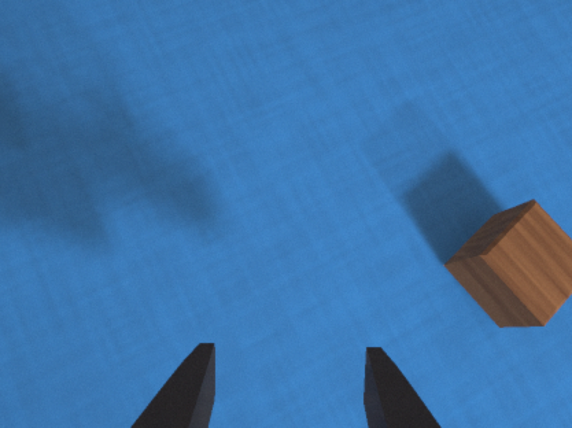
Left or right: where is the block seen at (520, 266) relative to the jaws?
The answer is right.
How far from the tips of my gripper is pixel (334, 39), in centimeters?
Pixel (334, 39) is 16.5 cm away.
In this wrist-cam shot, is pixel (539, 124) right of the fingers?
Yes.
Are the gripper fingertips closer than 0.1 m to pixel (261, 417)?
Yes.
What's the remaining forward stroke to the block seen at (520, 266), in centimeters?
About 5.8 cm.
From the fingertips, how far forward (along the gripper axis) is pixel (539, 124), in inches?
About 5.1 in along the axis.
